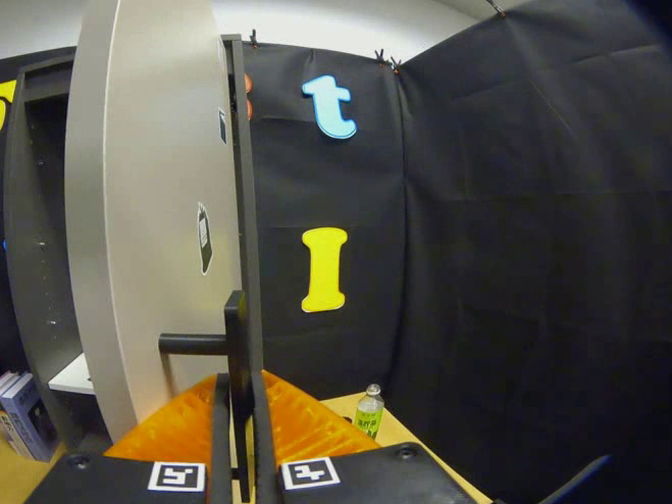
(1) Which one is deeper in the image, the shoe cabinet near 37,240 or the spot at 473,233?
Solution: the spot at 473,233
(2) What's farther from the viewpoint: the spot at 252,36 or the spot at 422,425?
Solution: the spot at 422,425
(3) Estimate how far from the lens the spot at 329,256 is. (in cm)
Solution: about 120.3 cm
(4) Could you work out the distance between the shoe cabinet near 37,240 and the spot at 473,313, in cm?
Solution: about 118.7 cm
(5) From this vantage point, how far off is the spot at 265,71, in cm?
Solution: about 100.7 cm
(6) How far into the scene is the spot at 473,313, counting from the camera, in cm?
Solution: about 105.3 cm
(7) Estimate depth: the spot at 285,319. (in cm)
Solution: about 115.8 cm
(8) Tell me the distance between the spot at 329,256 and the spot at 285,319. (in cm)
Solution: about 30.2 cm
